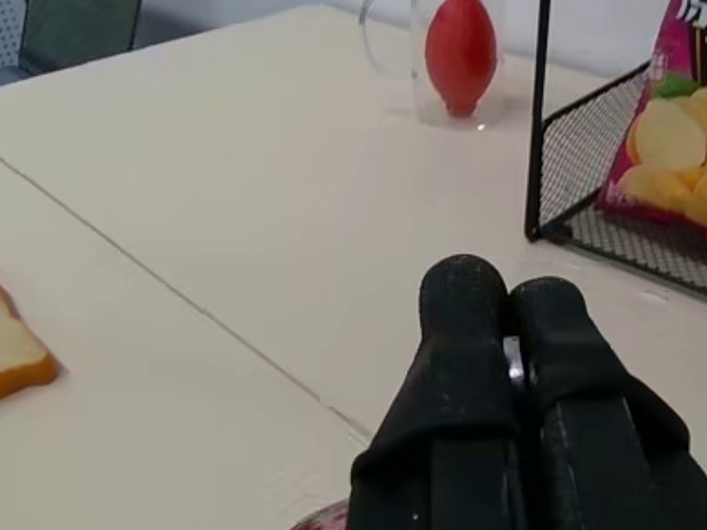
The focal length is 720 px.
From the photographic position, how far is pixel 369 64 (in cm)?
62.8

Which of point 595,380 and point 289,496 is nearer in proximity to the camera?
point 595,380

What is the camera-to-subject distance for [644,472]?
0.196ft

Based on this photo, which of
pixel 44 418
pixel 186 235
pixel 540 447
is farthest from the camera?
pixel 186 235

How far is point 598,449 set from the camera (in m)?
0.062

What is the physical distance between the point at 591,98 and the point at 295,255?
0.174m

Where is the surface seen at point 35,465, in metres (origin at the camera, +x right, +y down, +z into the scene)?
(-0.115, 0.073, 0.271)

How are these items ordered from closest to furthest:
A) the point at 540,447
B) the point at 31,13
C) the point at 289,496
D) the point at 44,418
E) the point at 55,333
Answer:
the point at 540,447, the point at 289,496, the point at 44,418, the point at 55,333, the point at 31,13

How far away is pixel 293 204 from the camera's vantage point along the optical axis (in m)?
0.424

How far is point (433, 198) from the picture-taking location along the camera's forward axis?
41.7cm

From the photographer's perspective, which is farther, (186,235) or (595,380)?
(186,235)

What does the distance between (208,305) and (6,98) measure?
0.378m

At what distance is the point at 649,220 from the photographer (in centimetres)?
36.6

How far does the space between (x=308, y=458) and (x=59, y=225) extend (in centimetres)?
23.9

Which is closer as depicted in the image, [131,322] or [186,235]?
[131,322]

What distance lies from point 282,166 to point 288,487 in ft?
0.854

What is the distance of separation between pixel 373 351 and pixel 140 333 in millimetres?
107

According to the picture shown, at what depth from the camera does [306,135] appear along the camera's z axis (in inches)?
19.90

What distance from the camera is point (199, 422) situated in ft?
0.925

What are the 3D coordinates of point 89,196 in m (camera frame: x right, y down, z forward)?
(-0.160, -0.042, 0.451)

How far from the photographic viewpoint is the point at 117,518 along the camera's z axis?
24.7 centimetres

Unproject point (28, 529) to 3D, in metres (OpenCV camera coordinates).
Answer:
(-0.107, 0.088, 0.247)

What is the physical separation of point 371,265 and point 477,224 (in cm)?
6.8
